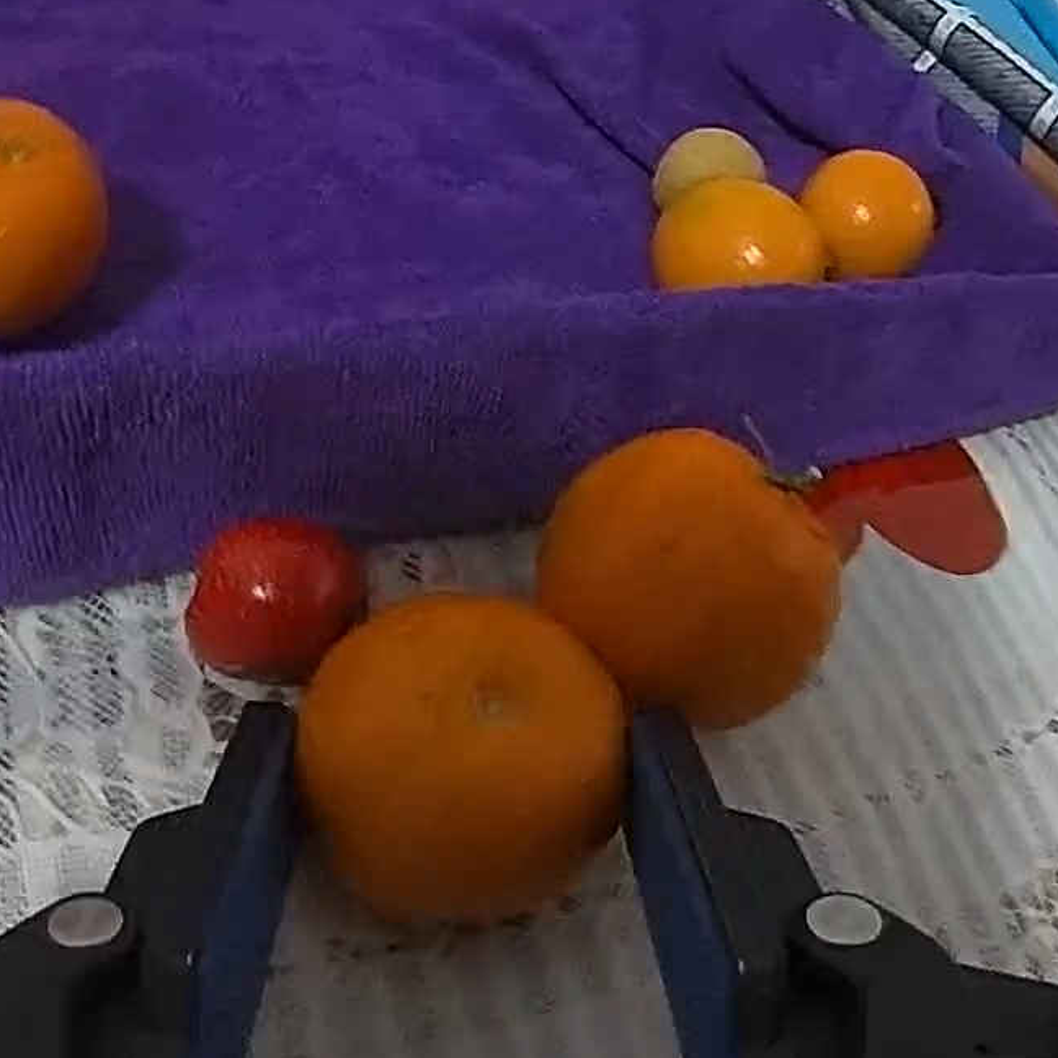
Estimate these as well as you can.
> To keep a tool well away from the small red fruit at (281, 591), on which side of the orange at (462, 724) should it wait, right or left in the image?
Right.
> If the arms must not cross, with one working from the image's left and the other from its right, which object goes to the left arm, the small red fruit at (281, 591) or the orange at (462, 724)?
The small red fruit.
